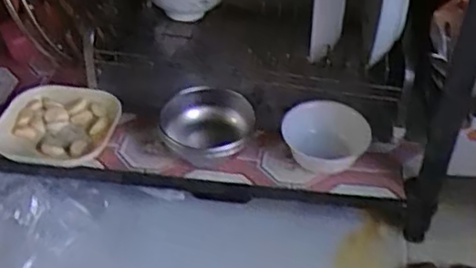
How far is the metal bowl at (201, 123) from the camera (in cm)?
79.6
